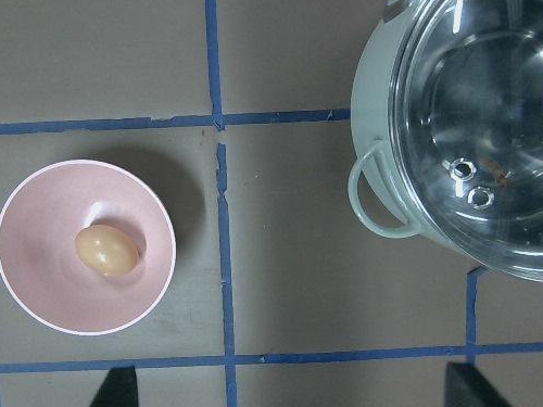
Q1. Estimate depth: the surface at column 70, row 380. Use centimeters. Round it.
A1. 50 centimeters

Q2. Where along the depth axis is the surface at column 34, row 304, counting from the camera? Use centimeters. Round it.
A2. 42 centimeters

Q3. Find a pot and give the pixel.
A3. column 376, row 77

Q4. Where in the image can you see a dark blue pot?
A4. There isn't a dark blue pot in this view.

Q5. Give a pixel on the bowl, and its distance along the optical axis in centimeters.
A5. column 34, row 288, 43 centimeters

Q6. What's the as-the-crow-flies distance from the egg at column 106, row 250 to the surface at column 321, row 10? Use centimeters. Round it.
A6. 29 centimeters

